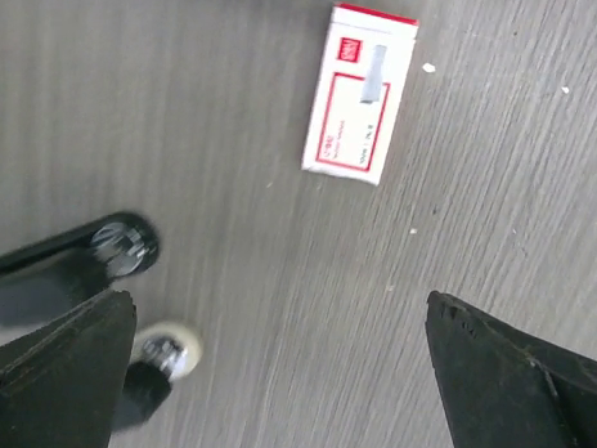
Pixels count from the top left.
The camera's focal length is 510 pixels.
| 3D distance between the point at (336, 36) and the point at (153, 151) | 11.0 cm |
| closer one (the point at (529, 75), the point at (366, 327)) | The point at (529, 75) |
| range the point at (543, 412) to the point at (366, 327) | 20.2 cm |
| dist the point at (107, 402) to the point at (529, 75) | 21.7 cm |
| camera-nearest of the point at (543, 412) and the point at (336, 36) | The point at (543, 412) |
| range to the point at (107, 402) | 12.4 cm |
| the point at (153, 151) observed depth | 26.6 cm |
